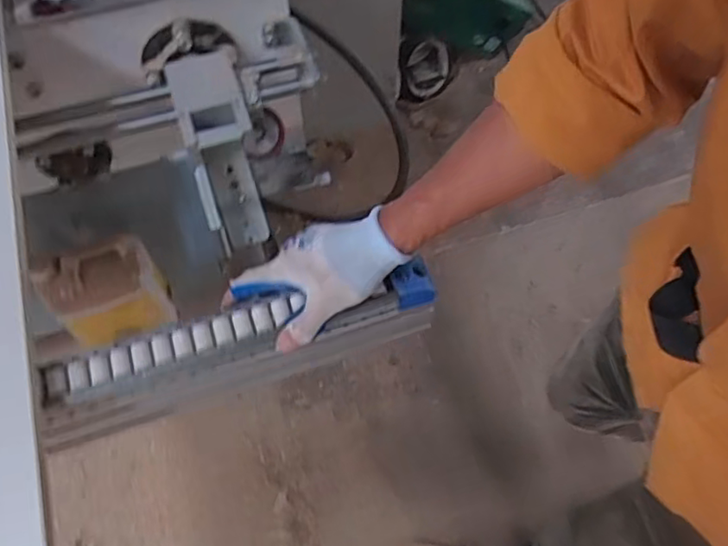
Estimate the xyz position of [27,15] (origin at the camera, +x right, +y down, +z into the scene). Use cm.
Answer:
(-39.5, -30.2, 71.7)

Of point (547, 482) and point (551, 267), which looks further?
point (551, 267)

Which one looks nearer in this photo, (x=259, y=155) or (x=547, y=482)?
(x=259, y=155)

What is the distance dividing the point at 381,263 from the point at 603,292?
3.871ft

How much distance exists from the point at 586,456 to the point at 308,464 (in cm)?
58.4

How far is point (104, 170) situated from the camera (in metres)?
0.95

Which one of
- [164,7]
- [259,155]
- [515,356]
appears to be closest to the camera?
[164,7]

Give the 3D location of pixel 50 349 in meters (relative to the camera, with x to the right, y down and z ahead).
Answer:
(-0.650, 0.158, 1.269)

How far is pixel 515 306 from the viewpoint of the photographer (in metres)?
1.51

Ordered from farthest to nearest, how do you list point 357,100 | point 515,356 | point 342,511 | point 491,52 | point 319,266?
point 491,52, point 357,100, point 515,356, point 342,511, point 319,266

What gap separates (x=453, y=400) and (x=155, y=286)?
0.70m

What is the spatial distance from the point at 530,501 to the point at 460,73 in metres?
1.21

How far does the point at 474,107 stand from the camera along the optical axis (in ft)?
5.91

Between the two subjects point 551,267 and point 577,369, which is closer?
point 577,369

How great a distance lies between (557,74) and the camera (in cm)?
42.3

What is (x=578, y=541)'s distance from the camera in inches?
32.65

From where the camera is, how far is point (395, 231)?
512mm

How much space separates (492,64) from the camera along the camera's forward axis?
1.84 metres

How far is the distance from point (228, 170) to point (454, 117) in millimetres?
1080

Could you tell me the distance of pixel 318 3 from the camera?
4.956 ft

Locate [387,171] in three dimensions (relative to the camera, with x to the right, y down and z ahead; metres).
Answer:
(0.063, -0.276, 1.663)

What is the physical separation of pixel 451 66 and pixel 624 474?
3.890ft

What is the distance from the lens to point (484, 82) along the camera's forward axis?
1.84 m
